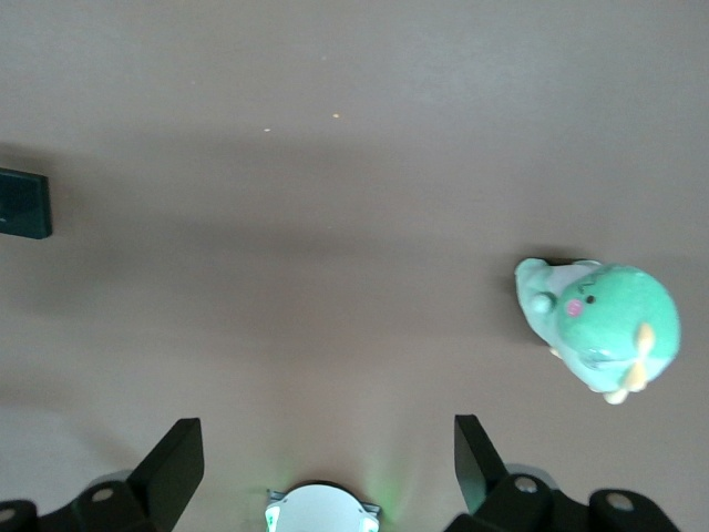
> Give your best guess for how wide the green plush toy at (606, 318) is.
Probably around 149 mm.
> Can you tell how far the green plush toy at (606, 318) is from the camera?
The depth is 382 mm.
